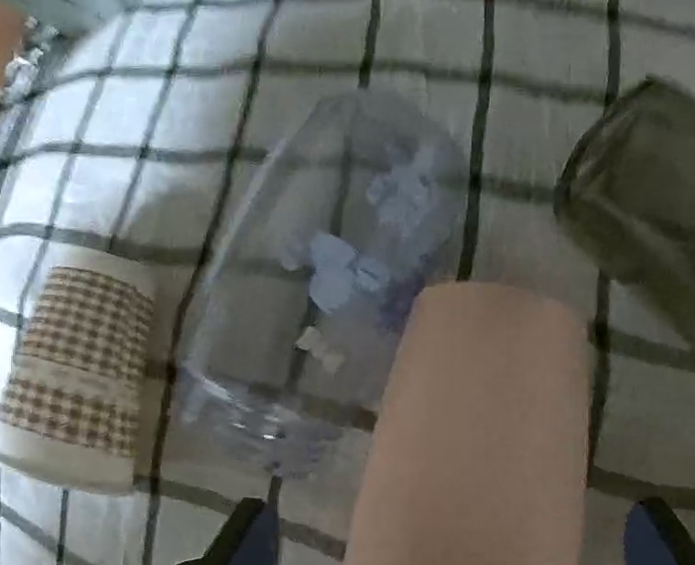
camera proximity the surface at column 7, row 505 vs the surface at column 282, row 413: The surface at column 282, row 413.
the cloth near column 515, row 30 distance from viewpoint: 242 mm.
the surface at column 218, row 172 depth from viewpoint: 270 mm.
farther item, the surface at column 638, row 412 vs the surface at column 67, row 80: The surface at column 67, row 80.
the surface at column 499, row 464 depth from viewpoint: 135 mm.
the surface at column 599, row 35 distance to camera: 229 mm.
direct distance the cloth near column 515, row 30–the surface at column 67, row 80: 290 mm.
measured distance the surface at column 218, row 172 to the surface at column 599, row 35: 192 mm.
